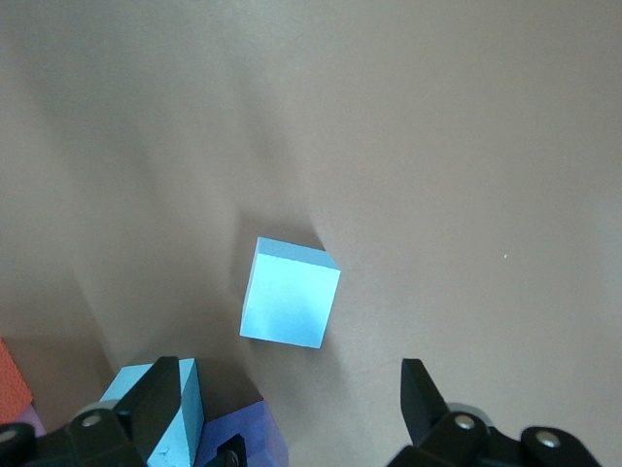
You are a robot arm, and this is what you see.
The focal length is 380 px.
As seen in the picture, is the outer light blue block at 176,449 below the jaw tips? yes
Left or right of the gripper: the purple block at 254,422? left
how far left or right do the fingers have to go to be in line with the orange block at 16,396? left: 22.5 cm
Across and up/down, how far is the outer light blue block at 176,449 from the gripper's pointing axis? left: 9.1 cm and down: 10.2 cm
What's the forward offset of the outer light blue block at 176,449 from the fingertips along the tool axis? 10.0 cm
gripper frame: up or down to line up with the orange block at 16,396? down
